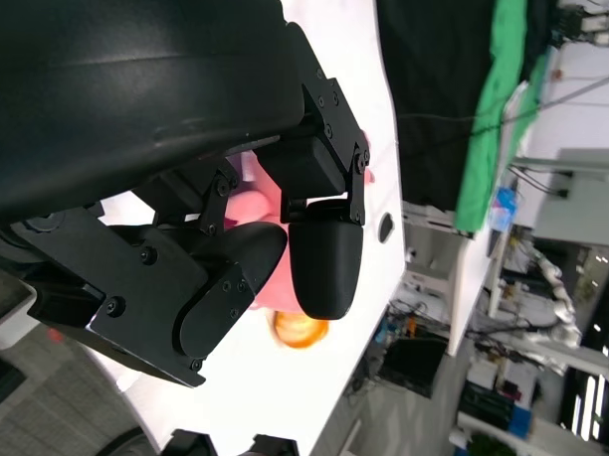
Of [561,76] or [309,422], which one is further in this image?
[561,76]

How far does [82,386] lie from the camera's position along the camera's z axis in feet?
3.316

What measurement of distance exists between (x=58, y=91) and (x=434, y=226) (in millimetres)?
1151

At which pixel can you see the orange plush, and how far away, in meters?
(301, 329), 0.473 meters

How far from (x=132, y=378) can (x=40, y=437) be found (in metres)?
0.881

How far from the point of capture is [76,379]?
39.13 inches

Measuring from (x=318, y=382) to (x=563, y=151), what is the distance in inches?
54.25

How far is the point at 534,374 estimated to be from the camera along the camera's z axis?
177.80 inches

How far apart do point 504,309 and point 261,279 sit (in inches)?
126.33

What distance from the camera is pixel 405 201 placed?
3.697 feet

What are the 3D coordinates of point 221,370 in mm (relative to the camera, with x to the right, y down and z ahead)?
(-88, 151, 418)

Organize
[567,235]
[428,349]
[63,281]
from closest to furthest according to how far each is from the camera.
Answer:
[63,281], [567,235], [428,349]

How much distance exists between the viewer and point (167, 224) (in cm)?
13.4

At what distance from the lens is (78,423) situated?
3.357 feet

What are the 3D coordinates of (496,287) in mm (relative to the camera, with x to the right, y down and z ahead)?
(1371, 428, 2787)

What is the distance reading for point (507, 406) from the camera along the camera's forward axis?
453.6 centimetres

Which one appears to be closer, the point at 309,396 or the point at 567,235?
the point at 309,396

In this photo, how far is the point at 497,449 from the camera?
4554mm
